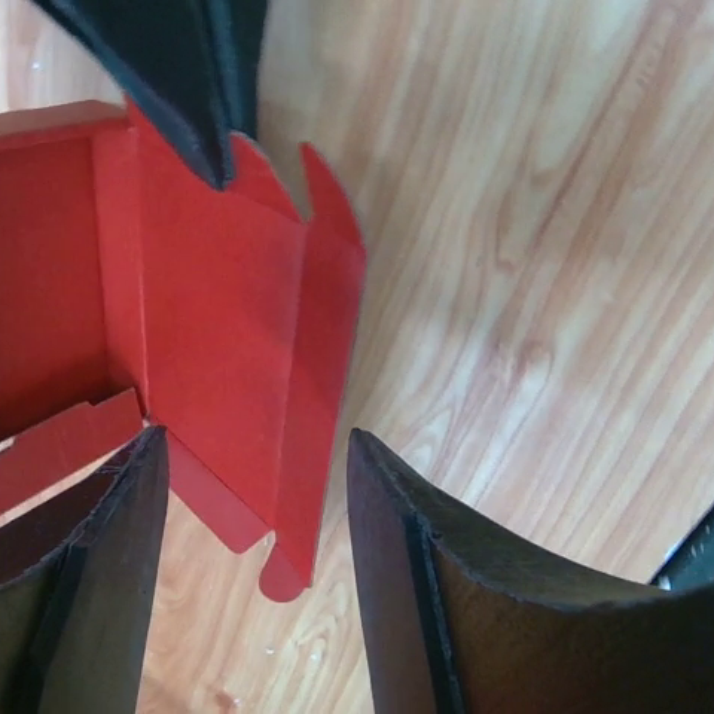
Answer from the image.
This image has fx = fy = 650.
The cardboard @ (118, 296), left or right of the fingertips, and how much in mm? Use signs: + is right.
-53
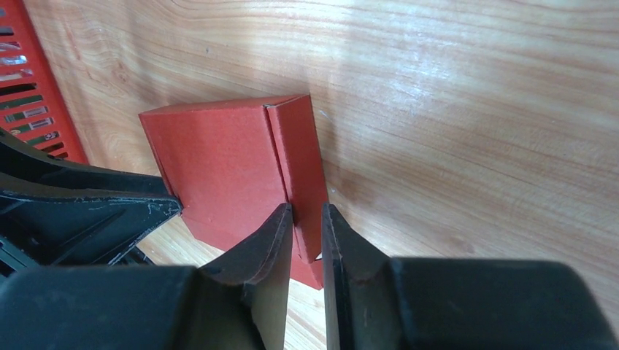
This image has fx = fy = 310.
The cardboard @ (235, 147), left or right of the fingertips, and how much in mm? Count right as positive.
-29
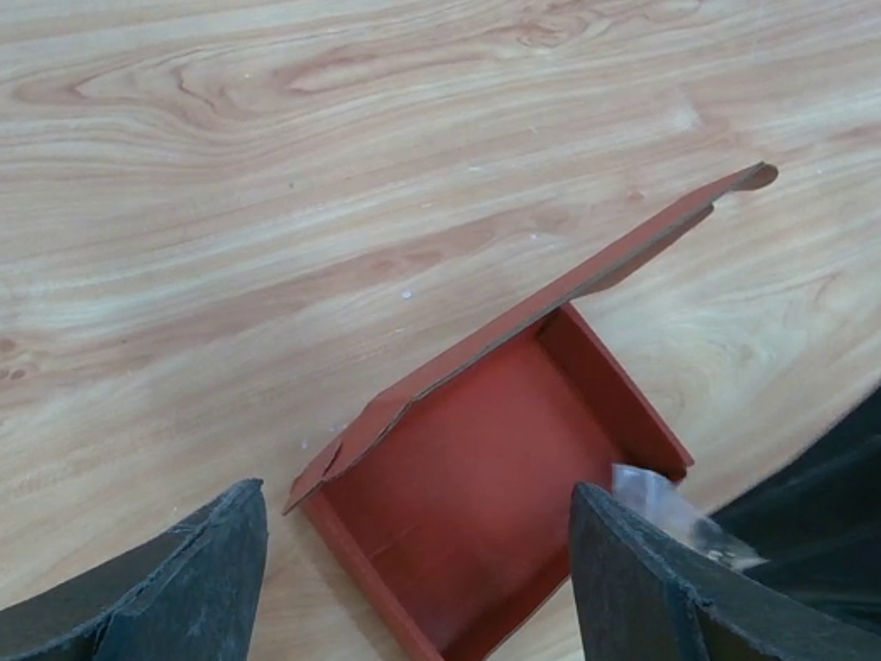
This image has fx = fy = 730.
The cardboard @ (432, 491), left or right of the fingertips, and how much in mm? Positive means right.
+5
